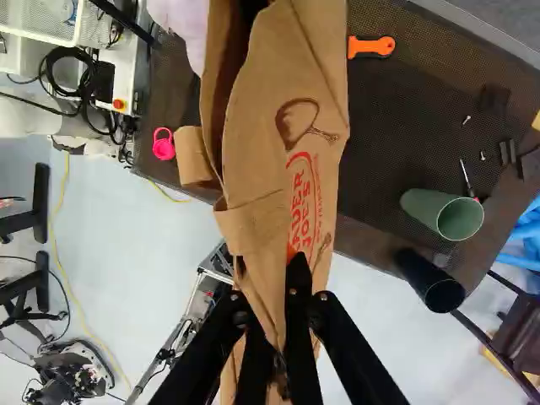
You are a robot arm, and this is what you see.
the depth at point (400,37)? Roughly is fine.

It's about 46cm away.

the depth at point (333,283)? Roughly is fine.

It's about 136cm away.

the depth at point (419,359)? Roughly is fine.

It's about 148cm away.

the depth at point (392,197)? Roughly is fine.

It's about 56cm away.

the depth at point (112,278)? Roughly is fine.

It's about 147cm away.

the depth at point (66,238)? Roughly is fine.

It's about 142cm away.

